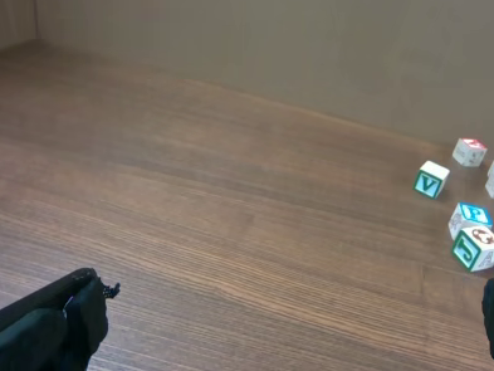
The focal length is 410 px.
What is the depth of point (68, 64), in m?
0.600
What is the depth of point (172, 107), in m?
0.550
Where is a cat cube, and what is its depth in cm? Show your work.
Location: (479, 245)
Edge pixels: (460, 231), (493, 263)
Apparent size = √((493 − 460)² + (263 − 231)²) = 46 px
Actual size ≈ 4.2 cm
Depth = focal length × actual size / apparent size = 410 × 4.2 / 46 = 37.4 cm
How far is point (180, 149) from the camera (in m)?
0.463
